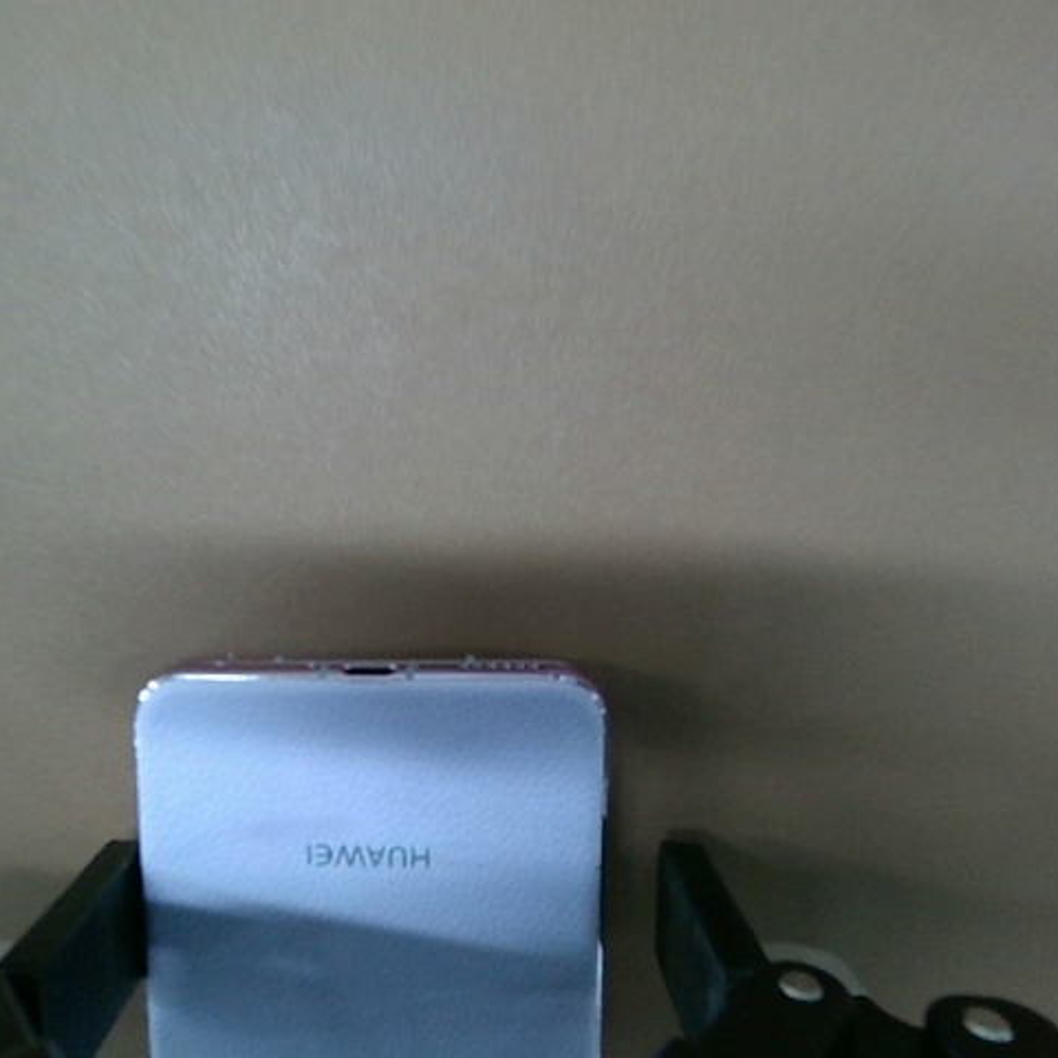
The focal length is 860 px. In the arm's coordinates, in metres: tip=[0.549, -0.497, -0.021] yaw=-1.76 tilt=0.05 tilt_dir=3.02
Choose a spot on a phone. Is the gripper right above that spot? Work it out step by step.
Phone: pixel (369, 860)
Spot straight below the gripper: (407, 861)
Offset right in the picture ≈ -0.004 m
Offset up in the picture ≈ 0.016 m
Picture right, in the arm's axes = (cos(yaw), sin(yaw)) = (cos(-1.76), sin(-1.76)) = (-0.188, -0.982)
Picture up, in the arm's axes = (-sin(yaw), cos(yaw)) = (0.982, -0.188)
Move = offset right × picture right + offset up × picture up = -0.004 × (-0.188, -0.982) + 0.016 × (0.982, -0.188) = (0.016, 0.001) m
Goal = tip + move = (0.549, -0.497) + (0.016, 0.001) = (0.565, -0.496) m
Distance to move = √(0.016² + 0.001²) = 0.016 m
Lined up (within 0.02 m)? 0.016 < 0.02, so yes
